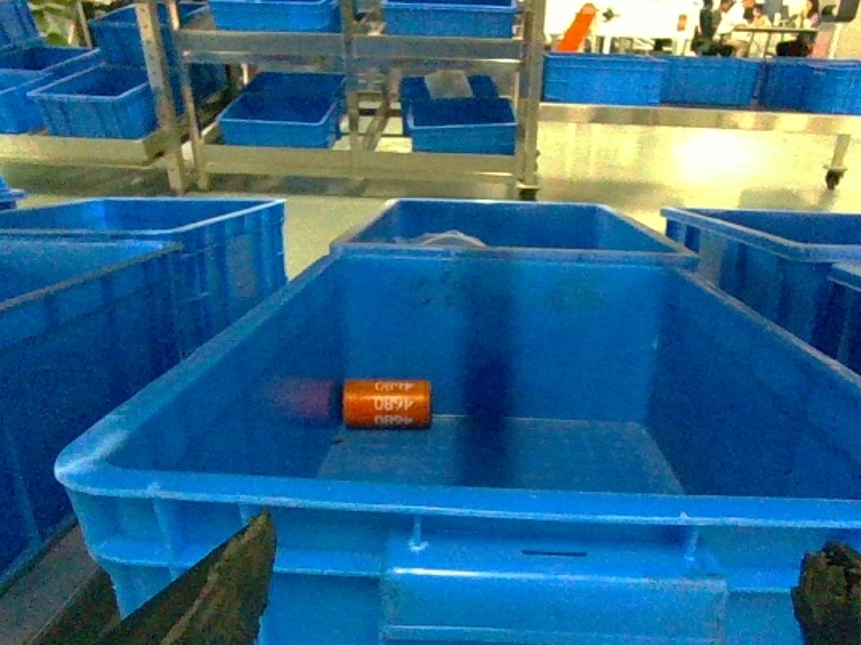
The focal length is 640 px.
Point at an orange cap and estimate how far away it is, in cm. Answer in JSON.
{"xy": [385, 403], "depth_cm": 58.4}
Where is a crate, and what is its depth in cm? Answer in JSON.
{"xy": [497, 508], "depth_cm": 18.4}
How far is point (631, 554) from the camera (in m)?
0.193
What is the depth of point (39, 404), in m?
0.417
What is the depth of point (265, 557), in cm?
9.9
